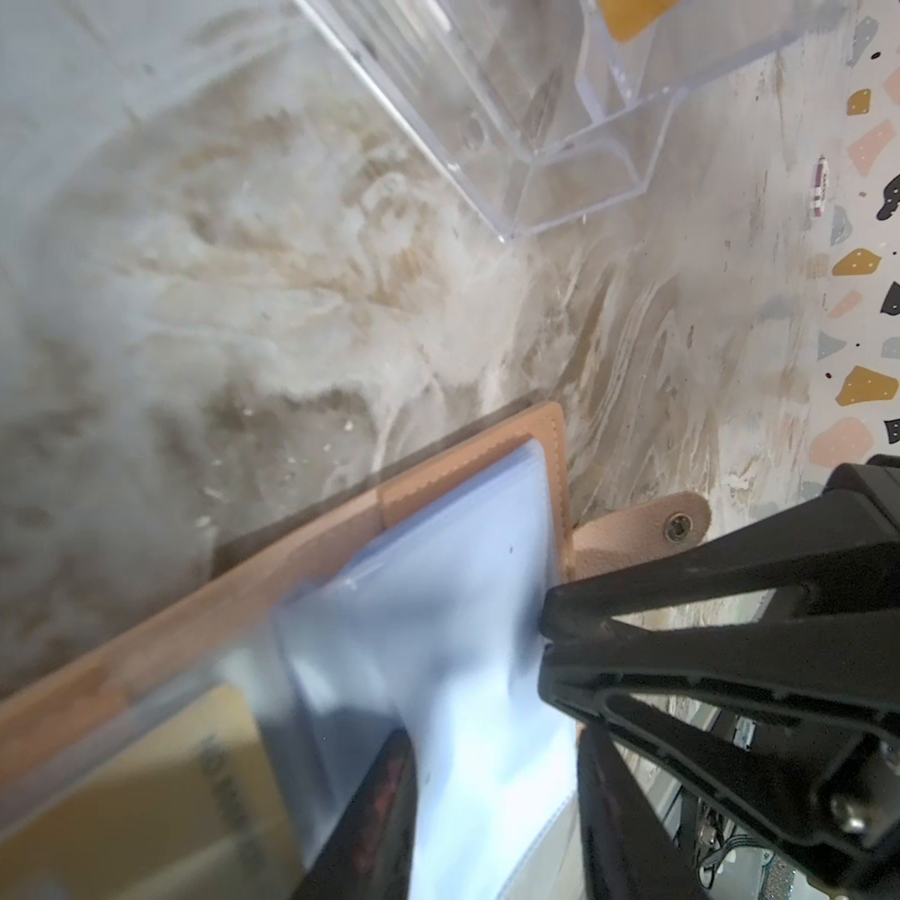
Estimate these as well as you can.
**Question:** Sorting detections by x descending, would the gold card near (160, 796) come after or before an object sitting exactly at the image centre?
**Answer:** After.

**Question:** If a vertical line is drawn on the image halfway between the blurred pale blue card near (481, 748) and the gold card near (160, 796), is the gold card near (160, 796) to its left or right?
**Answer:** Left.

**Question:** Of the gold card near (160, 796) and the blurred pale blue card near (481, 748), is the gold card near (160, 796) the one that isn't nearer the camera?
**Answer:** No.

